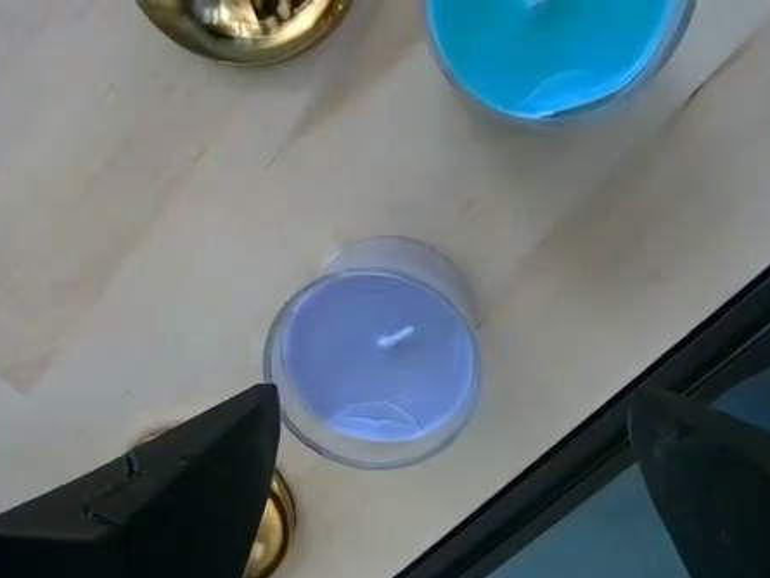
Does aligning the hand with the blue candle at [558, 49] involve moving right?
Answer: yes
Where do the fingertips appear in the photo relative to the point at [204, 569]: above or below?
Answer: above
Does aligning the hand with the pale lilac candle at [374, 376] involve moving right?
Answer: no
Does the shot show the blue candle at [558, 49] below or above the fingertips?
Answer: above
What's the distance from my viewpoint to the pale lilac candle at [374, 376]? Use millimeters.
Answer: 140 millimeters
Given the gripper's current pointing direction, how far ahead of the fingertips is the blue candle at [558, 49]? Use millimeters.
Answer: 27 millimeters
